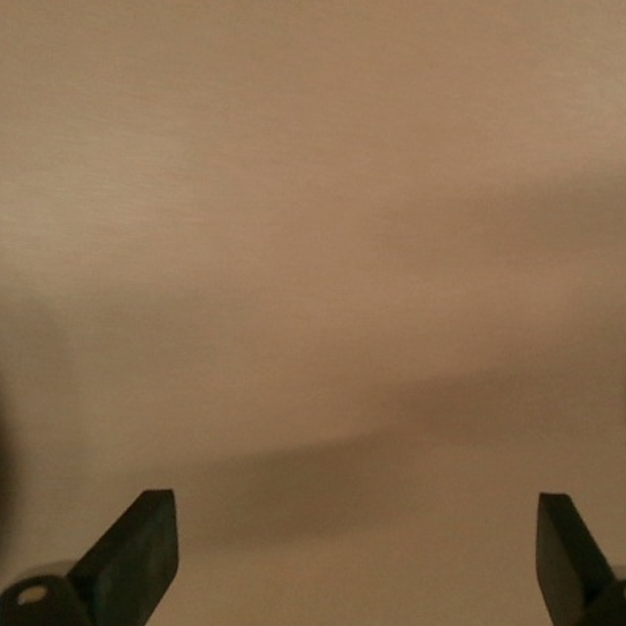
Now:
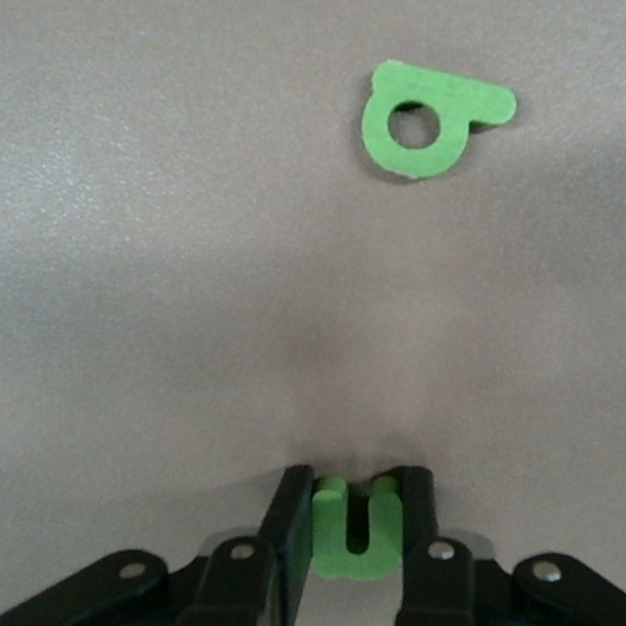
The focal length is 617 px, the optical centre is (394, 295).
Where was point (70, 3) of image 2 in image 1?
[509, 56]
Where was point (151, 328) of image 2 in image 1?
[548, 271]
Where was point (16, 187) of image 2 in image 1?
[464, 178]
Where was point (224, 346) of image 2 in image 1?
[597, 282]
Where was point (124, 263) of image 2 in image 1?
[533, 227]
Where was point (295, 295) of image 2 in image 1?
out of view
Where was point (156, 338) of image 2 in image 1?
[551, 277]
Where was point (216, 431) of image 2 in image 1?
[587, 341]
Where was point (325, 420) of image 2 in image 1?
out of view
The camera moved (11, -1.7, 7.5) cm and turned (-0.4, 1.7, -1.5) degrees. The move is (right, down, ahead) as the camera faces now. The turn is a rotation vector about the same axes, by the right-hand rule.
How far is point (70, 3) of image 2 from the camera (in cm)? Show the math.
Same point in image 1: (509, 56)
Lens distortion: small
Corrected for the turn = (509, 56) rotated by (0.4, -1.7, 1.5) degrees = (497, 55)
Parallax in x = 497 − 70 = 427 px
Pixels from centre = 497 − 394 = 103 px
Depth = (focal length × move right − pixels from centre × move ahead) ÷ parallax = (617 × 11 − 103 × 7.5) ÷ 427 = (6787 − 772.5) ÷ 427 = 6014.5 ÷ 427 = 14.1 cm
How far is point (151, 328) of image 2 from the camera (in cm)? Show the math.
Same point in image 1: (548, 271)
Lens distortion: small
Corrected for the turn = (548, 271) rotated by (0.4, -1.7, 1.5) degrees = (529, 271)
Parallax in x = 529 − 151 = 378 px
Pixels from centre = 529 − 394 = 135 px
Depth = (focal length × move right − pixels from centre × move ahead) ÷ parallax = (617 × 11 − 135 × 7.5) ÷ 378 = (6787 − 1012.5) ÷ 378 = 5774.5 ÷ 378 = 15.3 cm
